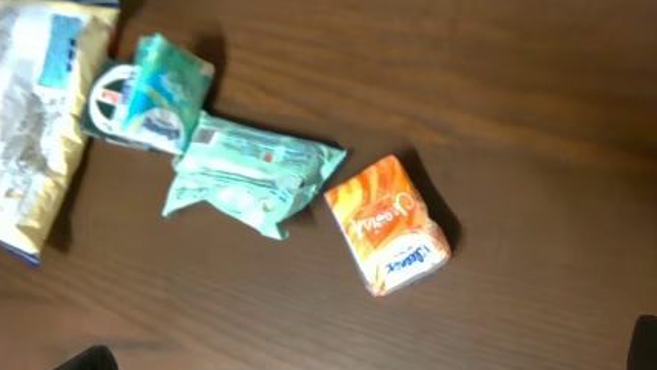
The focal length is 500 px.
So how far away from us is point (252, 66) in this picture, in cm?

roughly 38.8 centimetres

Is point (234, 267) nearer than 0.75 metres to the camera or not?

yes

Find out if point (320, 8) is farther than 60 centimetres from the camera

no

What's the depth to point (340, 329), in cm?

roughly 32.3 centimetres

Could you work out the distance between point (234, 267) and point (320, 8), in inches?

roughly 8.0 inches

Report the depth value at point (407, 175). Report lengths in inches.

roughly 13.1 inches

